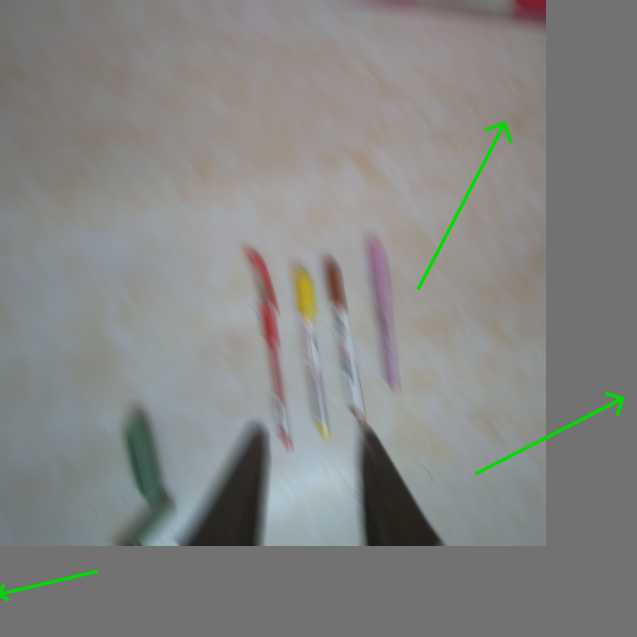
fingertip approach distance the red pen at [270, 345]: 15.8 centimetres.
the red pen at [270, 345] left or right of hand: Left.
